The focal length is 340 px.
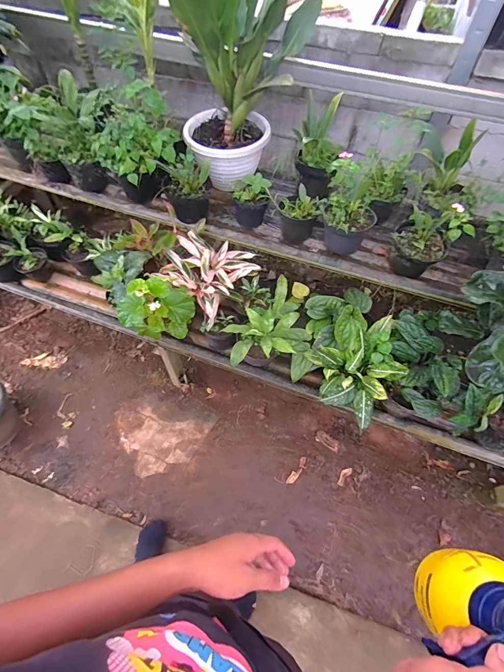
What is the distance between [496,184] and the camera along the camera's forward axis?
45.83 inches

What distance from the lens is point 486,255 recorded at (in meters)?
1.240

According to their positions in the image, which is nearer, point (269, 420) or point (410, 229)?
point (410, 229)

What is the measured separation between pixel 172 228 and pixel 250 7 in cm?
77.5

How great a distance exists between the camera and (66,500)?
1.410 meters

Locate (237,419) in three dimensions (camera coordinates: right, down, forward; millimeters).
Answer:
(-67, 404, 1630)

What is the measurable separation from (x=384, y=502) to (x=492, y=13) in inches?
76.58

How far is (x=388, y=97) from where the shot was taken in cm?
132.1

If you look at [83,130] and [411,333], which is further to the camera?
[83,130]

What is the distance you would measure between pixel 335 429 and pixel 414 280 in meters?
0.809

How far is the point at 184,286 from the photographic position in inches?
50.20

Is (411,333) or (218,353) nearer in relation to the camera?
(411,333)

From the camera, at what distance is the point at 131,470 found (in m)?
1.480

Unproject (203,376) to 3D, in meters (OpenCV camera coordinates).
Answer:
(-0.258, 0.212, 1.792)

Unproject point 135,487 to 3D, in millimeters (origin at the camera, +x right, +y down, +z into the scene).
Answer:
(-488, 638, 1424)

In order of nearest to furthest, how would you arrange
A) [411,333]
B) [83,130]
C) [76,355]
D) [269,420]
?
1. [411,333]
2. [83,130]
3. [269,420]
4. [76,355]

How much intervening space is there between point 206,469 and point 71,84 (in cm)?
157.5

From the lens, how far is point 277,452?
1529mm

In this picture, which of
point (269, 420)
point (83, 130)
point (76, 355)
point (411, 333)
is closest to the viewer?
point (411, 333)

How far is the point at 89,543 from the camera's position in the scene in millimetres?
1306

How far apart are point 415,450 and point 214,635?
1.475 meters

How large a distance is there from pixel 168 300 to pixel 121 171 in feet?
1.730

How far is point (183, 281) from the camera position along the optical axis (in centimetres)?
127.2
